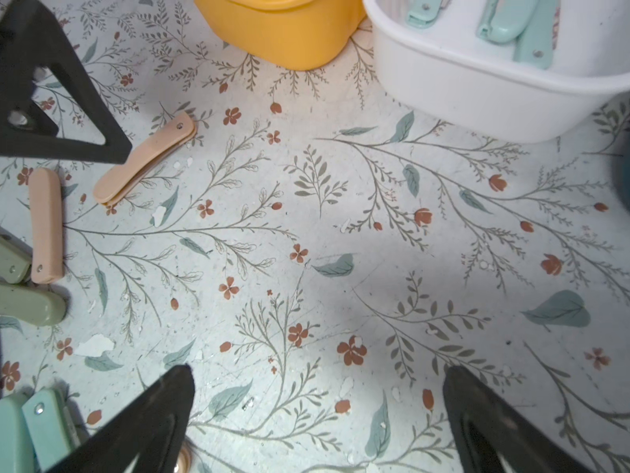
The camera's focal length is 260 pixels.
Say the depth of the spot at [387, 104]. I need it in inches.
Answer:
About 8.2 in.
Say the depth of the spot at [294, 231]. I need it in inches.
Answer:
About 7.7 in.
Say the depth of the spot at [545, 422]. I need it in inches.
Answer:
About 5.7 in.
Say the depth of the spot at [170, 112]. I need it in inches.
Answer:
About 9.6 in.
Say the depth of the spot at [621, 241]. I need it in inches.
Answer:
About 6.2 in.
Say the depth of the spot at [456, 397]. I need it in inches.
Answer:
About 3.5 in.
